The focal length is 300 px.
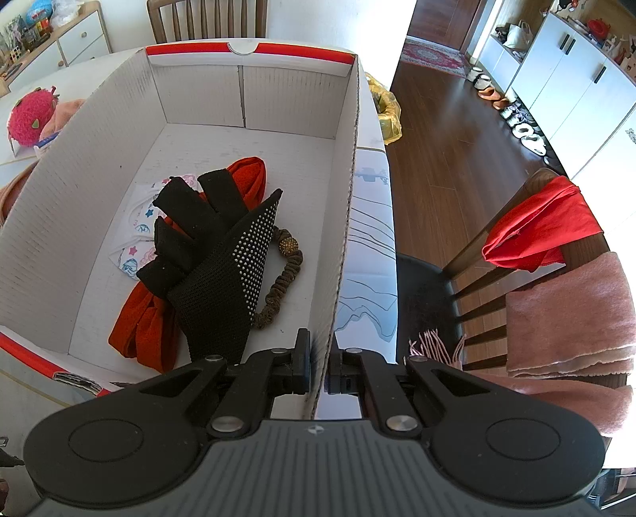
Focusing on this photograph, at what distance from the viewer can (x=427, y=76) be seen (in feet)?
5.779

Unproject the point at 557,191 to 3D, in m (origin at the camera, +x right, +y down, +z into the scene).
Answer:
(0.345, -0.105, 0.311)

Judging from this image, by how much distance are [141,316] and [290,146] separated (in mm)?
219

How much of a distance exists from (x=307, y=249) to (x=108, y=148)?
20.8cm

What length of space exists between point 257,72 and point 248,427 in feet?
0.929

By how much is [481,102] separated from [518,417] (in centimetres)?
241.1

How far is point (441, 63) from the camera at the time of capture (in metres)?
1.916

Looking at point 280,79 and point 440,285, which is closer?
point 280,79

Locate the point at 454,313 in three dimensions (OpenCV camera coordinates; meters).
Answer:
(0.308, 0.105, 0.601)

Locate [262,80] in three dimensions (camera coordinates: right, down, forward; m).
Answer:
(-0.050, -0.177, 0.243)

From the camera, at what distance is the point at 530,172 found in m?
1.441

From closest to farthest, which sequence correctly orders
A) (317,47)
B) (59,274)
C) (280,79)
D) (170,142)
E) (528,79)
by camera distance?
(59,274) < (317,47) < (280,79) < (170,142) < (528,79)

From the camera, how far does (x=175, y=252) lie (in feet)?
0.555

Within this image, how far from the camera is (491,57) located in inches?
69.71

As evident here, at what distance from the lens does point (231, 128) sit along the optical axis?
0.300 metres

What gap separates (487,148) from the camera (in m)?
1.470

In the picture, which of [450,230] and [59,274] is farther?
[450,230]

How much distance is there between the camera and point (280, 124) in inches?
11.57

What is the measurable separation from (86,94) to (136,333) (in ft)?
1.534

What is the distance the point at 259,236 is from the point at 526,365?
419mm

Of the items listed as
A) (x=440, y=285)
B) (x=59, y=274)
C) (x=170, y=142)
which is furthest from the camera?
(x=440, y=285)

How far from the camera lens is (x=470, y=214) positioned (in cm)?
121.2

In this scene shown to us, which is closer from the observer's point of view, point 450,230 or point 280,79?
point 280,79
